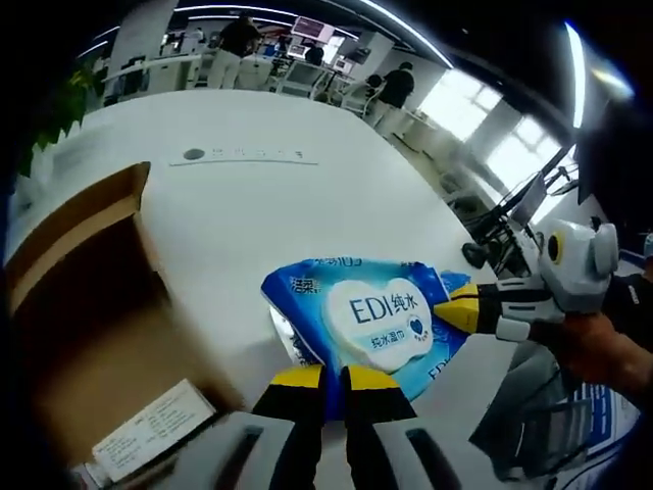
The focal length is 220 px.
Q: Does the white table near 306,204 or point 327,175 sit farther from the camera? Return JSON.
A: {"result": "point 327,175"}
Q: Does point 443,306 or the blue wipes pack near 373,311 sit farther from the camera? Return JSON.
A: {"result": "point 443,306"}
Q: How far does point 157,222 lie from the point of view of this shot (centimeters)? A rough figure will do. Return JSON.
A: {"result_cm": 19}
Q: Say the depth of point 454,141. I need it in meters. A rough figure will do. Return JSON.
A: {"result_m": 3.15}
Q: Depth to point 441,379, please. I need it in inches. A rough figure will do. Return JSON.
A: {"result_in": 9}
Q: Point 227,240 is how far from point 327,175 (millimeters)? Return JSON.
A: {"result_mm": 246}
